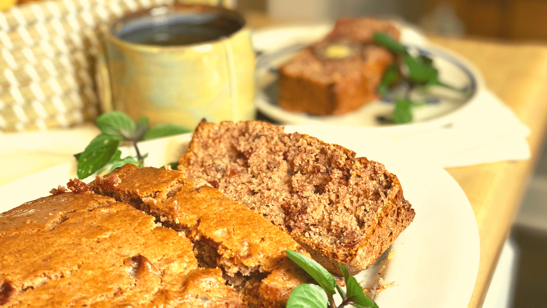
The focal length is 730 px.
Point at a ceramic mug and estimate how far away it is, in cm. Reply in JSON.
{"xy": [179, 66], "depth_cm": 42.7}
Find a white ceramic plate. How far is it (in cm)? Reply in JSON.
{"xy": [369, 111], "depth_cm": 51.8}
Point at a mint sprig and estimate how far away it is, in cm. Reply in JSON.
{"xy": [118, 135], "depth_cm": 41.1}
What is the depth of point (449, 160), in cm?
45.1
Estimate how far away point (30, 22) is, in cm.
44.2
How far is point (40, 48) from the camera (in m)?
0.449
